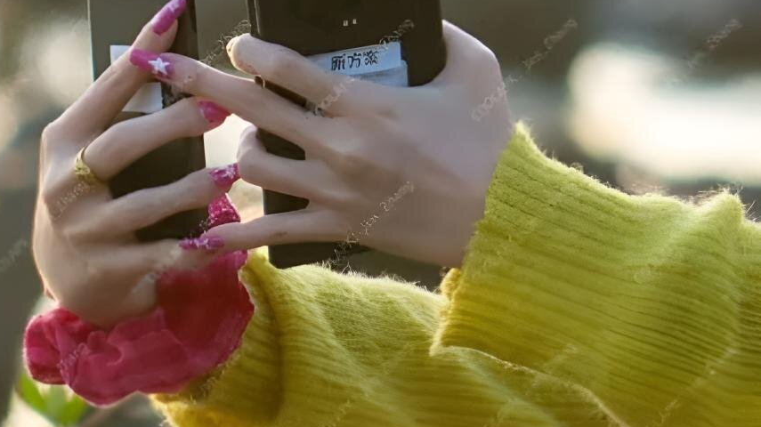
How far is the pink scrunchie from where the picture was taken?
Answer: 33.4 in
distance from camera to the spot at pixel 720,322?
Answer: 31.5 in
Less than 50 in between the lens and the spot at pixel 651,417? (yes/no)
Answer: yes
Please estimate how far the pink scrunchie at 150,337 lies from the spot at pixel 720,322.
Answer: 9.1 in
Please tell me the depth of the spot at pixel 72,180 as seen from the camera.
Answer: 32.6 in
Checking: how far is the spot at pixel 72,180 from the spot at pixel 651,417?
Answer: 9.8 in
The spot at pixel 275,301 — depth?
Answer: 36.3 in
